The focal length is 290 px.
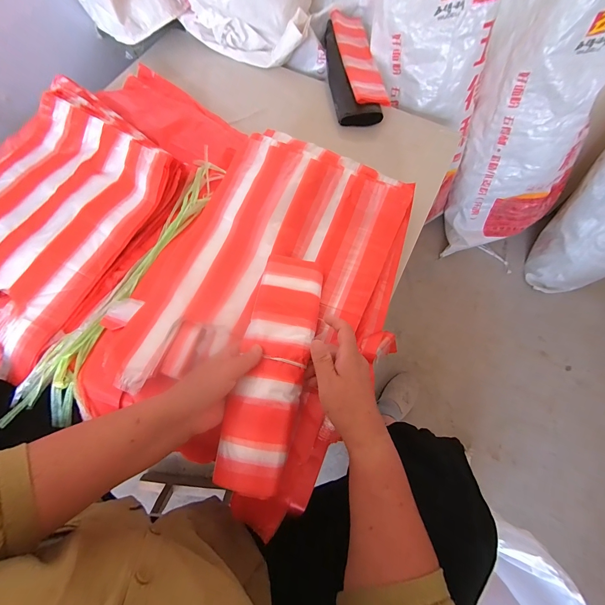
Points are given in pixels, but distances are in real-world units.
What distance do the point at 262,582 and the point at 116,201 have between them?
59.6 cm

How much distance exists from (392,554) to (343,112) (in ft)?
2.417

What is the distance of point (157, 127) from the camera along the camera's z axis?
581 mm

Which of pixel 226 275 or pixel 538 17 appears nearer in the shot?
pixel 226 275

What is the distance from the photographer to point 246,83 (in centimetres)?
72.0

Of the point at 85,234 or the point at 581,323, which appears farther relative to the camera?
the point at 581,323

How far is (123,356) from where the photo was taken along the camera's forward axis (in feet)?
1.330

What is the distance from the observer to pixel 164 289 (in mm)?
451

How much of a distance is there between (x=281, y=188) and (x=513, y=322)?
2.841ft

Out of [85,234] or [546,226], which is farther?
[546,226]

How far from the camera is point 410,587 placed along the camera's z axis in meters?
0.264

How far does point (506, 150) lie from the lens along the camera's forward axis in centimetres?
71.6

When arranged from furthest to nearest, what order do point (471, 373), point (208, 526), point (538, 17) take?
point (471, 373) > point (538, 17) > point (208, 526)

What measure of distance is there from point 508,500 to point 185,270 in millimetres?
969

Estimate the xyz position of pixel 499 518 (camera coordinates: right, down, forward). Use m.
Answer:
(0.350, 0.385, 0.510)

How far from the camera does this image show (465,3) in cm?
53.9

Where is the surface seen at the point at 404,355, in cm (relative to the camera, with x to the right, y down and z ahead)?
(32.8, 17.1, 92.2)

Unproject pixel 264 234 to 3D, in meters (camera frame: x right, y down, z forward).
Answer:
(-0.061, -0.110, 0.461)

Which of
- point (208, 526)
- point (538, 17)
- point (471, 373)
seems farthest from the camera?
point (471, 373)

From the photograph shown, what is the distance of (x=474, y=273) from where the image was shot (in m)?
0.975

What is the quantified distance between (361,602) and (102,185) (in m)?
0.675

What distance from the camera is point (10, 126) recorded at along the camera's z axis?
617 mm

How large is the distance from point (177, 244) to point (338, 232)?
270 millimetres
